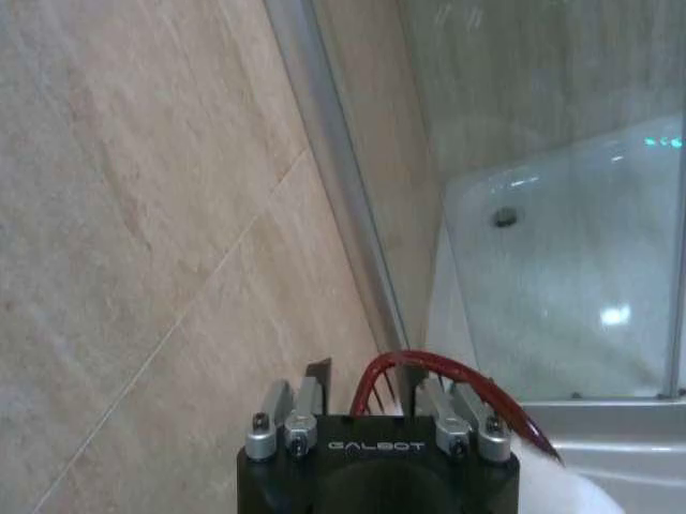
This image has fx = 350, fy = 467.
**Question:** Now determine: the point at (173, 153) or the point at (89, 64), which is farther from the camera?
**Answer:** point at (173, 153)

**Question:** depth from camera for the point at (168, 356)
Measure in cm.
**Answer:** 21.8

**Question:** Estimate the camera's range to the point at (88, 250). Measure in cm.
**Answer:** 18.3

**Question:** camera to the point at (327, 233) distance pls
Measure in cm.
**Answer:** 41.3

**Question:** Checking: how far is the point at (168, 356) from the point at (89, 64), in cm?
**Answer:** 13.3

